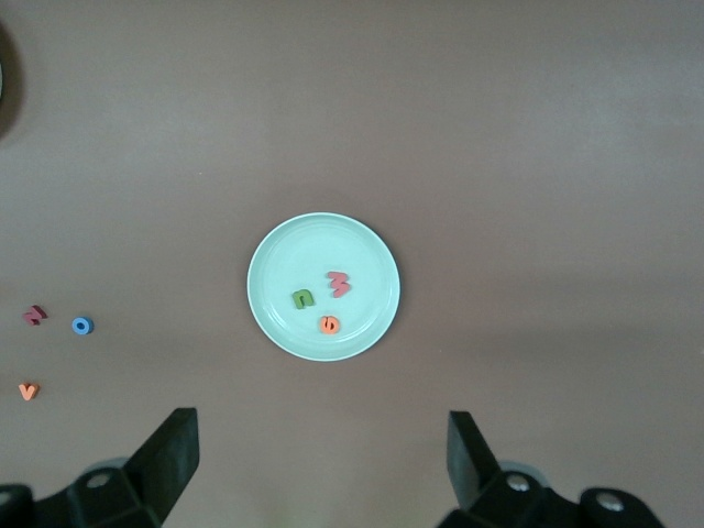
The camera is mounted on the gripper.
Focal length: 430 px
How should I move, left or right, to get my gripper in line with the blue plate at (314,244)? For the blue plate, it's left.
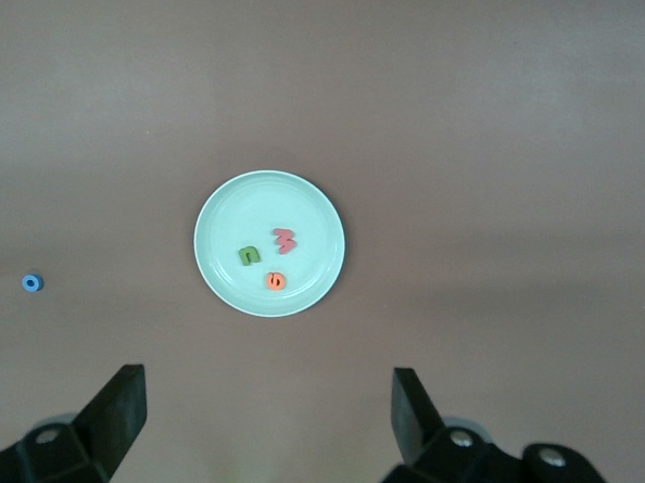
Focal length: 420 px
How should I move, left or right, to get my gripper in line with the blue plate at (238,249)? For the blue plate, it's left.
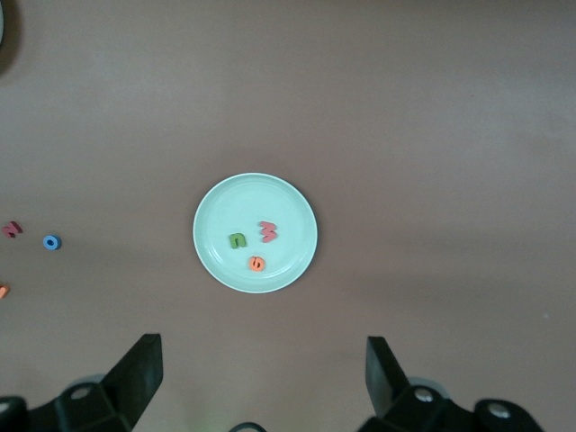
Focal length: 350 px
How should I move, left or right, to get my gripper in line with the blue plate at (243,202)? For the blue plate, it's left.
